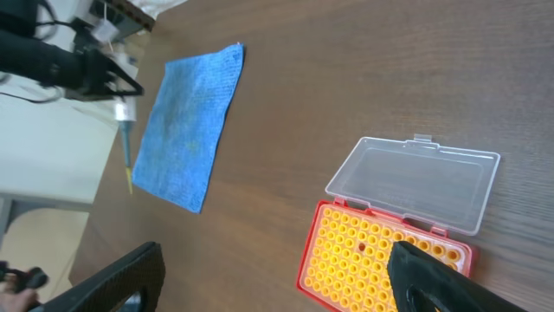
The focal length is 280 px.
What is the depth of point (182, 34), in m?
0.702
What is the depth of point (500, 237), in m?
0.221
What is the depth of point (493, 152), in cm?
23.6
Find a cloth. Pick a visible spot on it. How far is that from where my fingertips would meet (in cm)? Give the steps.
Where the fingertips would meet: pixel (275, 245), depth: about 9.9 cm
Cloth: pixel (171, 170), depth: about 56.4 cm
Ahead = object depth - fingertip depth = 56.4 - 9.9 = 46.5 cm
Right of the fingertips: about -20.6 cm
Down from the fingertips: about -0.6 cm
Total distance = sqrt(ahead^2 + right^2 + down^2) = sqrt(46.5^2 + (-20.6)^2 + (-0.6)^2) = 50.9 cm
